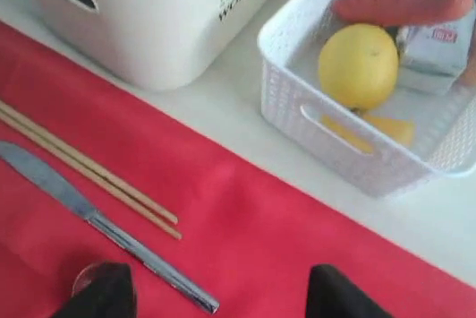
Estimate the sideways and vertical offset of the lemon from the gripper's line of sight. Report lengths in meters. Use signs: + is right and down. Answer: [0.097, -0.037]
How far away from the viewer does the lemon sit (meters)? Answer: 0.304
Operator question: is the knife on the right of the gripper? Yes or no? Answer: No
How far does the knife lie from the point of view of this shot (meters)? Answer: 0.313
